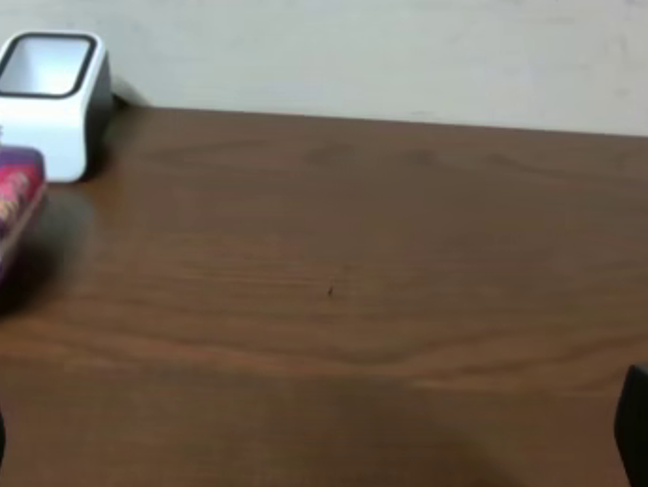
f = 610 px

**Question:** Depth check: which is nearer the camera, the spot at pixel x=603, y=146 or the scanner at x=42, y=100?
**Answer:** The scanner at x=42, y=100.

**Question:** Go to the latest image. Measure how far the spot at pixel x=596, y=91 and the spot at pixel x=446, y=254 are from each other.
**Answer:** About 290 mm.

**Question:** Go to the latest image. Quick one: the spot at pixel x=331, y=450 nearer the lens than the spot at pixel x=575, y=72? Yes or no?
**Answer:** Yes.

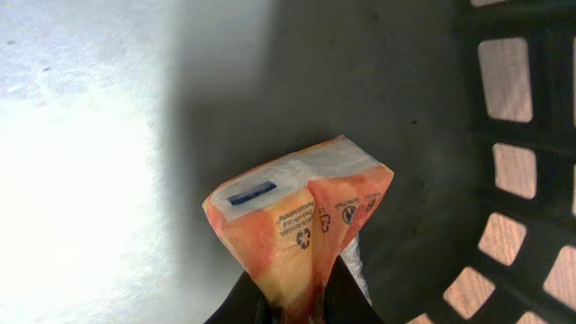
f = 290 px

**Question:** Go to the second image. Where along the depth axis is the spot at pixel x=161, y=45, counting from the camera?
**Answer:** About 77 mm.

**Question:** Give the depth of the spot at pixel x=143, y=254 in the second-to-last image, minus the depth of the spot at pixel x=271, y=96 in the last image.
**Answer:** 313 mm.

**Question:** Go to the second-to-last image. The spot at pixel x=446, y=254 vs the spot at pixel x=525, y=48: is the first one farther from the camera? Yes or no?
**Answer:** No.

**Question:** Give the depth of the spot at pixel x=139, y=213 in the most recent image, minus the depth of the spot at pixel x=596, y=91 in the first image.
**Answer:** -501 mm.

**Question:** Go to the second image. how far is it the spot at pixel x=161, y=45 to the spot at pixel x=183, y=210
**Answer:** About 49 mm.

